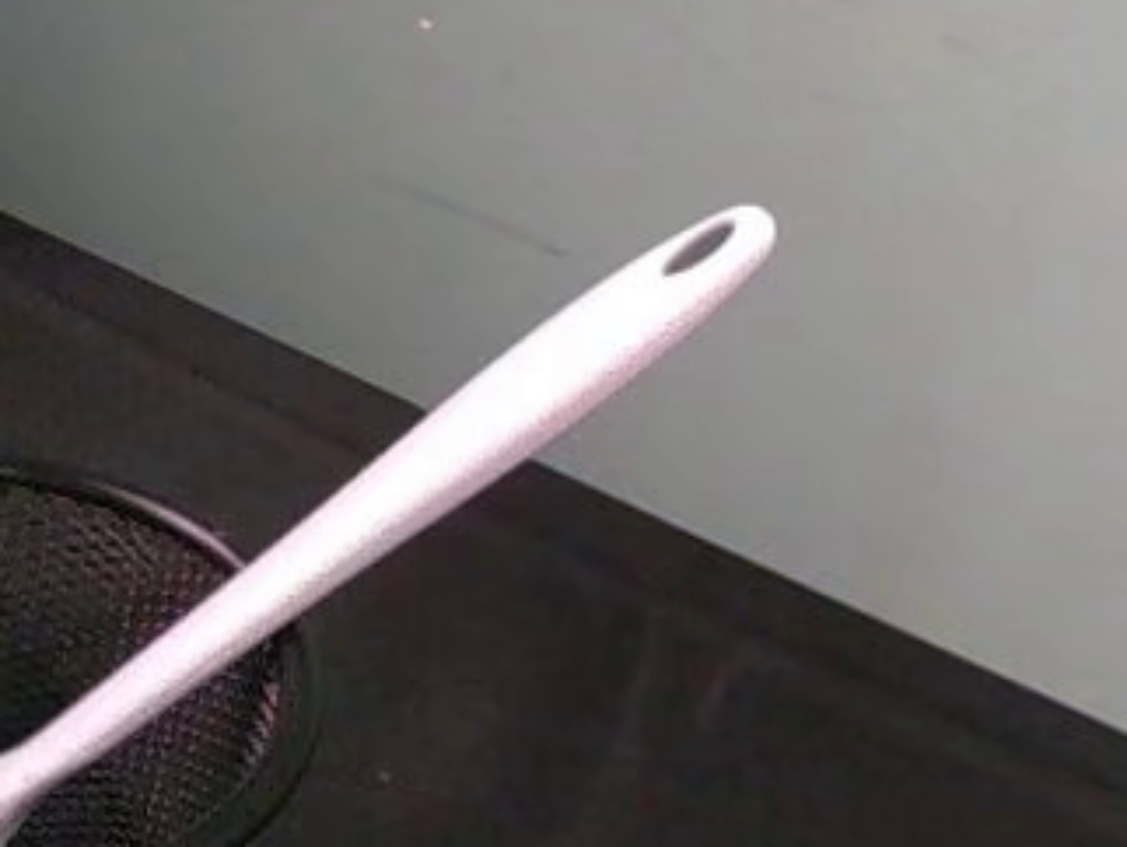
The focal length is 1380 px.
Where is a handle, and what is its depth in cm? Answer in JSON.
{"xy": [579, 355], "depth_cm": 18.2}
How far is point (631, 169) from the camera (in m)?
0.730
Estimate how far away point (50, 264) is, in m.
0.449
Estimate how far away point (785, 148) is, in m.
0.702
